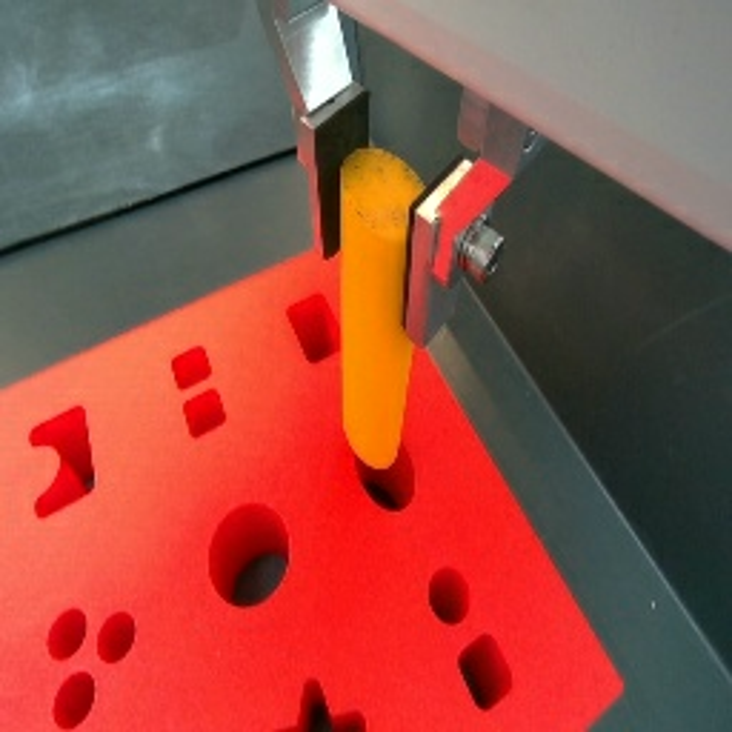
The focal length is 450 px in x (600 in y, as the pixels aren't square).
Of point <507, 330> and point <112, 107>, point <112, 107> is higher.
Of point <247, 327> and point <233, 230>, point <233, 230> is lower.
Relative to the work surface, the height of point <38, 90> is 5.7 cm.
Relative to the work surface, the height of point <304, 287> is 4.8 cm.
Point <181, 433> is 4.9 cm above the work surface.
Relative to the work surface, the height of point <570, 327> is 3.6 cm.
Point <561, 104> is 20.9 cm above the work surface.
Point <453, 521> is 4.9 cm above the work surface.
